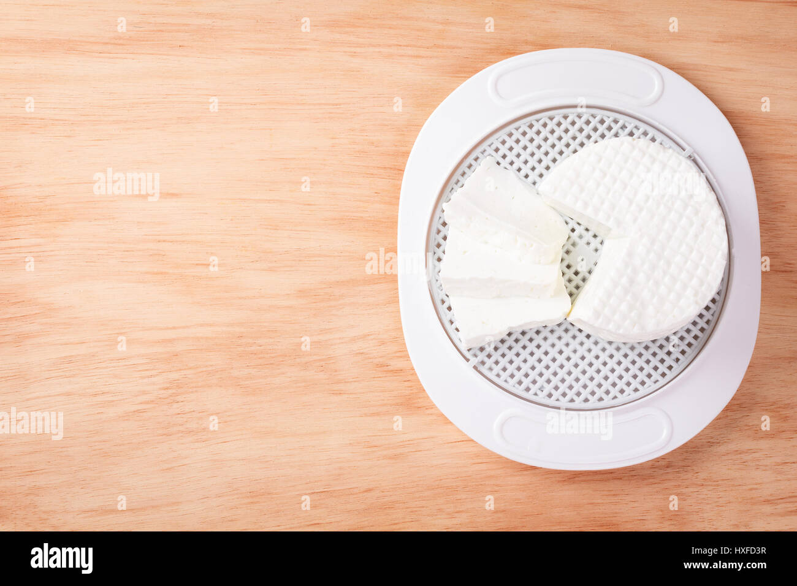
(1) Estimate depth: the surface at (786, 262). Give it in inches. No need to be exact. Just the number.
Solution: 15
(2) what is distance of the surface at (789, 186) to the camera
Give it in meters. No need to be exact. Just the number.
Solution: 0.39
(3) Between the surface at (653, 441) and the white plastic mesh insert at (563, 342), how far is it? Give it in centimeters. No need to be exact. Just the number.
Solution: 8
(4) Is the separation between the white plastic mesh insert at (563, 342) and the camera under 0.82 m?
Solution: Yes
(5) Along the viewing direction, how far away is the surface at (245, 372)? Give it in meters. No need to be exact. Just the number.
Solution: 0.39
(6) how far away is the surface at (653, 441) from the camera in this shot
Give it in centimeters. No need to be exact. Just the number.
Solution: 36
